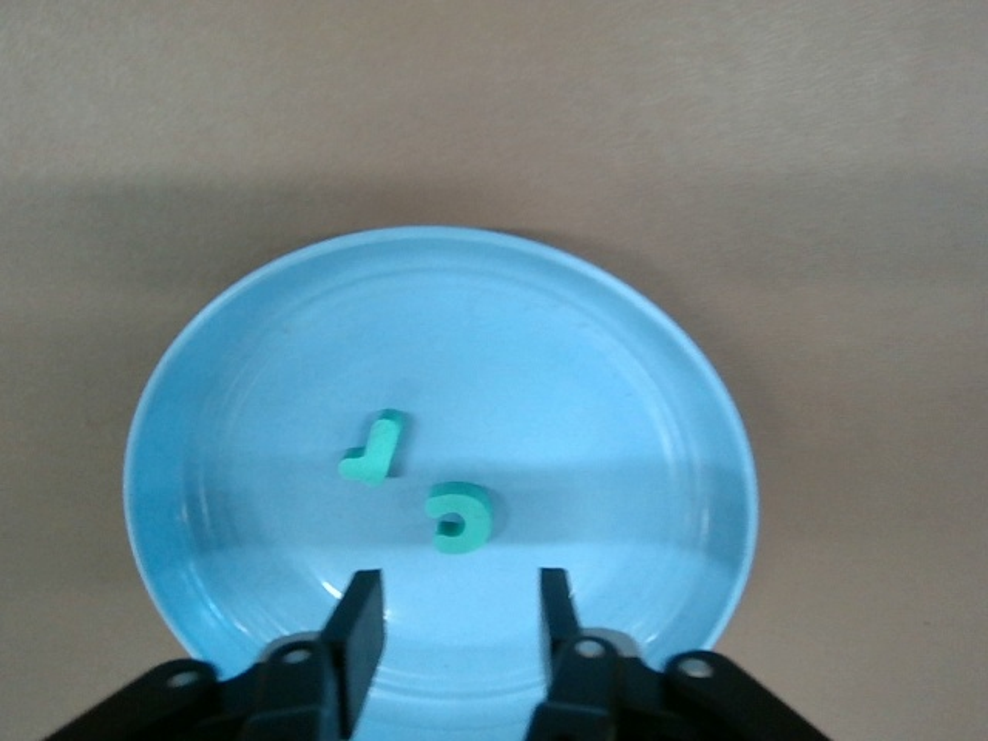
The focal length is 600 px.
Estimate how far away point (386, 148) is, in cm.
17.2
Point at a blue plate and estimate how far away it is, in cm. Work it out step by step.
Location: (618, 357)
Edge pixels: (124, 483), (757, 483)
Size in the image = 757 - 124 = 633 px
True size ~ 19.2 cm
Distance = focal length * true size / size in the image = 600 * 19.2 / 633 = 18.2 cm
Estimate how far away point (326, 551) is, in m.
0.215
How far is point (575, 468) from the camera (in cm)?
20.2
